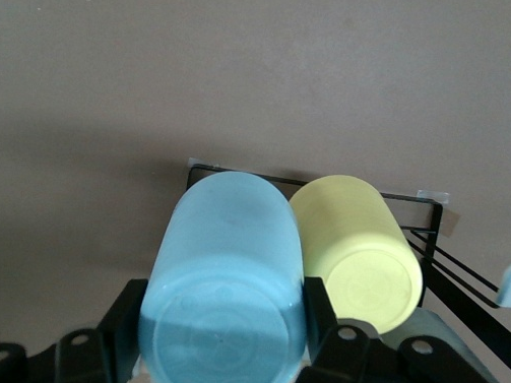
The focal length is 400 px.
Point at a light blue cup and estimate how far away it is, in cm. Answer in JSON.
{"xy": [221, 315], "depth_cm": 12.3}
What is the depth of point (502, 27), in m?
0.347
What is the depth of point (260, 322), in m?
0.124
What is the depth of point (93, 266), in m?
0.353
